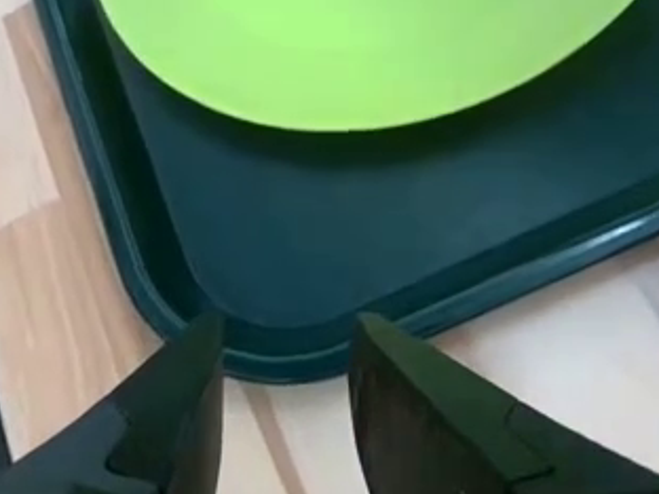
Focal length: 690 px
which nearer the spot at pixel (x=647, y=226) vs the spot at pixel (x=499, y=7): The spot at pixel (x=647, y=226)
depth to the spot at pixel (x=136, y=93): 29.8 centimetres
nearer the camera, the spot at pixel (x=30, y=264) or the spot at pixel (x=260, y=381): The spot at pixel (x=260, y=381)
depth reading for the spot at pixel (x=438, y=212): 25.9 centimetres
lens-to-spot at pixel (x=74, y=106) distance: 29.1 centimetres
